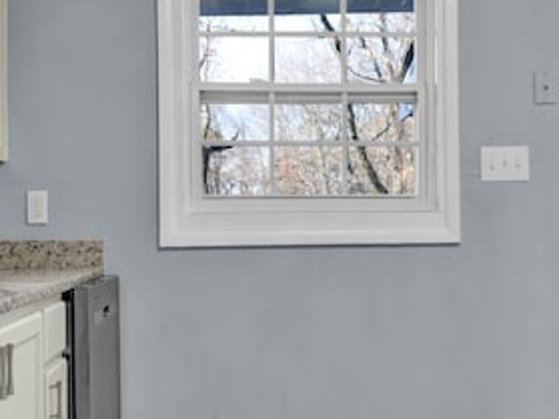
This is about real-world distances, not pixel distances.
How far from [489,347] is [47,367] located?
1.60 m

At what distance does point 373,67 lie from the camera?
3104 millimetres

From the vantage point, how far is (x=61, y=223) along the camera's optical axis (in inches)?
114

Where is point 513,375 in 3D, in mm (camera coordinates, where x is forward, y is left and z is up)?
(2904, -835, -594)

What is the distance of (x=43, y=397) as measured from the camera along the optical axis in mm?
1970

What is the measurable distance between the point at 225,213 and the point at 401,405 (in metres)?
0.93

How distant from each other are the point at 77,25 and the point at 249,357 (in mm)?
1321

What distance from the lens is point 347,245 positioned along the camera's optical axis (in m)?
2.90

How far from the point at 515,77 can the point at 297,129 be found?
0.80 m

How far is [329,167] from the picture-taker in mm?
3057

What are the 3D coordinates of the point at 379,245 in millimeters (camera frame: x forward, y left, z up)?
(2910, -354, -130)

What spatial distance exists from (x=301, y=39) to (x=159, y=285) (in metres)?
1.04

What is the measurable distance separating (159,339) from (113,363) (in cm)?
24

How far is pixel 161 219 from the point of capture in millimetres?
2883

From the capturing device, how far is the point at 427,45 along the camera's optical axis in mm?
3007

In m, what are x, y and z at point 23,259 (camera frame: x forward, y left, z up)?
(2.88, 0.91, -0.18)

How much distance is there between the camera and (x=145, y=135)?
2.91 metres

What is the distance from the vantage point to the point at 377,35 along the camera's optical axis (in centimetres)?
302
